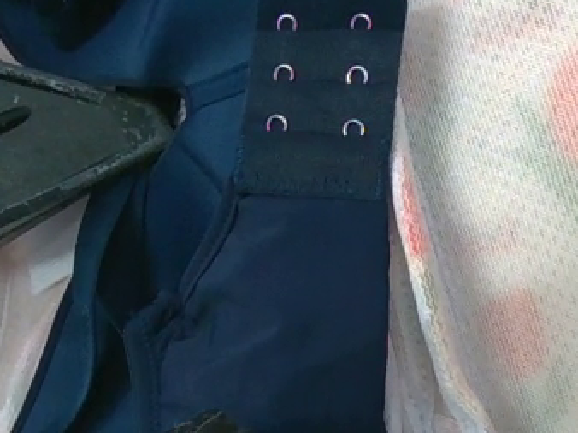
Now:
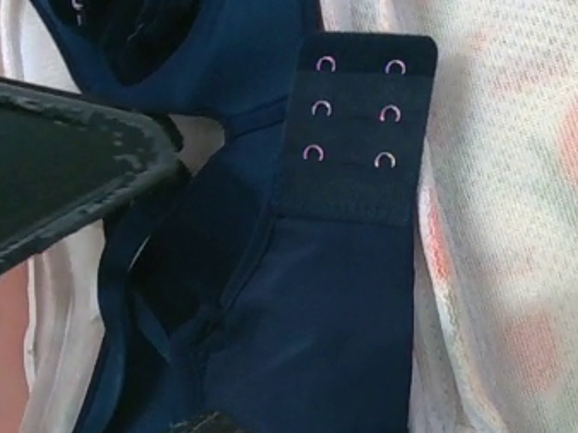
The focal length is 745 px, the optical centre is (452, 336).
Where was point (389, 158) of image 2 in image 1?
[357, 125]
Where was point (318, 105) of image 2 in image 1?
[280, 69]
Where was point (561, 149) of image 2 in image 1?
[549, 112]
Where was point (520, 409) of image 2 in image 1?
[503, 398]
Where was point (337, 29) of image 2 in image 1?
out of view
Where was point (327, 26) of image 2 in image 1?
out of view
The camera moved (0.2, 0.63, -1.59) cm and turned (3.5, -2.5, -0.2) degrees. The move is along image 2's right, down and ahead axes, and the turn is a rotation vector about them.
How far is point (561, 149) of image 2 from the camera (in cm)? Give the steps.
Match in image 1: (549, 112)
Lens distortion: small
With the camera's turn undone = (549, 112) rotated by (-3.5, 2.5, 0.2) degrees = (581, 160)
Shift in x = 581 - 561 = 20 px
Pixels from centre = 581 - 452 = 129 px
Depth = (focal length × move right - pixels from centre × move ahead) / shift = (745 × 0.2 - 129 × (-1.59)) / 20 = (149 - (-205.11)) / 20 = 354.11 / 20 = 17.7 cm
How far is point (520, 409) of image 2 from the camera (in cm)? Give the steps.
Match in image 1: (503, 398)
Lens distortion: small
With the camera's turn undone = (503, 398) rotated by (-3.5, 2.5, 0.2) degrees = (536, 445)
Shift in y = 445 - 409 = 36 px
Pixels from centre = 445 - 336 = 109 px
Depth = (focal length × move down - pixels from centre × move ahead) / shift = (745 × 0.63 - 109 × (-1.59)) / 36 = (469.35 - (-173.31)) / 36 = 642.66 / 36 = 17.9 cm
